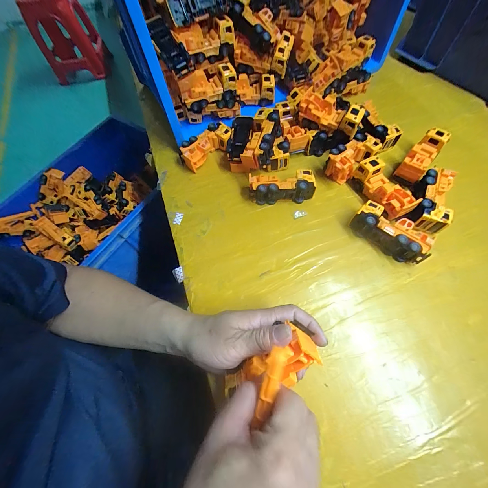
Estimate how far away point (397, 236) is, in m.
0.312
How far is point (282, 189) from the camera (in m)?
0.358
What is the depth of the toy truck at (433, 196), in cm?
35.1
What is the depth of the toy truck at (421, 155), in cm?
38.8
